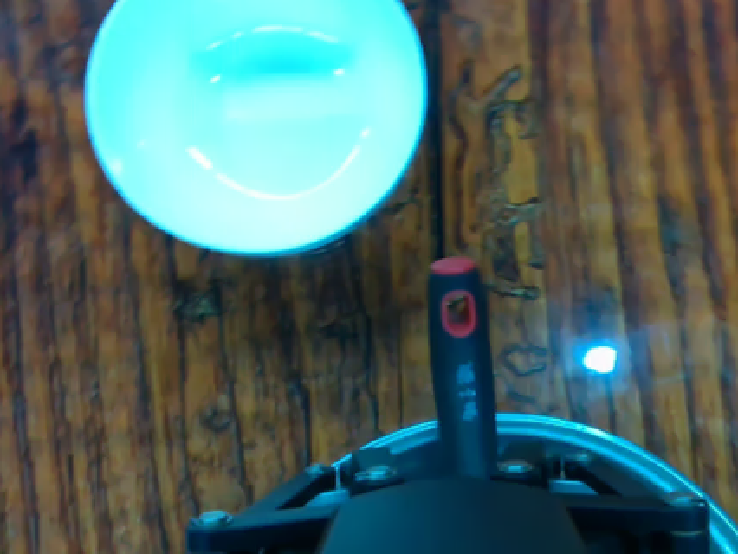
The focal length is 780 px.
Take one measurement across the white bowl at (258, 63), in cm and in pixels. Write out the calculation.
Physical span ≈ 15.7 cm
Edges: (85, 92), (425, 92)
Span in pixels = 425 - 85 = 340 px
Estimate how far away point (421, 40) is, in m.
0.450
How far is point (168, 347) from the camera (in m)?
0.422
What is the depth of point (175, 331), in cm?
42.3
